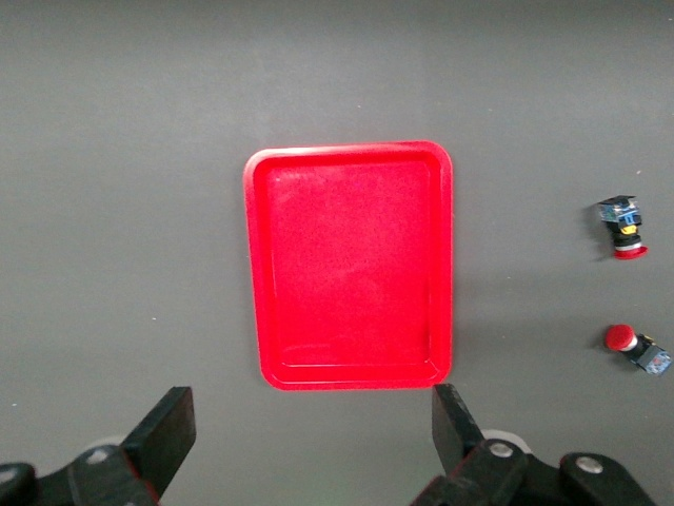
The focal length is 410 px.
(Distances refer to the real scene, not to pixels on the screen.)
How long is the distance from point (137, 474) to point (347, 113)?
1.616 ft

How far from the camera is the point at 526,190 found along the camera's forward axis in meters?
0.535

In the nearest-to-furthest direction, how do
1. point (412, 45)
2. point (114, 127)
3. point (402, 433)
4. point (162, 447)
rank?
point (162, 447)
point (412, 45)
point (114, 127)
point (402, 433)

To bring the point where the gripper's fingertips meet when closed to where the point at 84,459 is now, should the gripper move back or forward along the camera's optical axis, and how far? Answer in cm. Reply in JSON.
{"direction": "back", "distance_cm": 6.0}

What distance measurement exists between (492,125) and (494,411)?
40.3 centimetres

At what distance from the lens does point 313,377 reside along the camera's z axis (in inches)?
22.83

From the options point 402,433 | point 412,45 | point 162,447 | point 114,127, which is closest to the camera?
point 162,447

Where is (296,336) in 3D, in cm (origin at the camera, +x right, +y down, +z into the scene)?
(-6.2, 11.3, 58.2)

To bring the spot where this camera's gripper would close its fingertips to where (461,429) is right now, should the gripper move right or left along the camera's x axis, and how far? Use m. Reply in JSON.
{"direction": "right", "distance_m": 0.045}

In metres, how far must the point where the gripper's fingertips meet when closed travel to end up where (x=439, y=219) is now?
0.407

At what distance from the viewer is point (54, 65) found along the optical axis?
0.531 m

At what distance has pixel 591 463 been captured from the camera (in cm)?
9.6

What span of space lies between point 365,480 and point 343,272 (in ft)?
1.082

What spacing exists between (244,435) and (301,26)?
580 mm

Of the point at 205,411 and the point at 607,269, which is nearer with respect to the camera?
the point at 607,269

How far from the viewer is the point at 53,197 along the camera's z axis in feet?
1.849

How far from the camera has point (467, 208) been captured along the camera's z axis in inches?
21.39

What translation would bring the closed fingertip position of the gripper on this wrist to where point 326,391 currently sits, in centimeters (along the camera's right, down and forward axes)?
(-0.9, 13.5, 43.5)

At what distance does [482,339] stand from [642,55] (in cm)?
41.0

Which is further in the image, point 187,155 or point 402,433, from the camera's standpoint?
point 402,433

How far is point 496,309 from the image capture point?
1.864ft

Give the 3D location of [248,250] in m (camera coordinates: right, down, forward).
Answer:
(-0.128, -0.010, 0.566)

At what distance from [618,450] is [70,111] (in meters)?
0.912

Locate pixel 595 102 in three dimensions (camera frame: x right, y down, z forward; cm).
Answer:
(32.3, -19.6, 51.1)

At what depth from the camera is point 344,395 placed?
1.968ft

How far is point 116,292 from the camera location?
585 millimetres

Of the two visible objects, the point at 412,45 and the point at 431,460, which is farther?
the point at 431,460
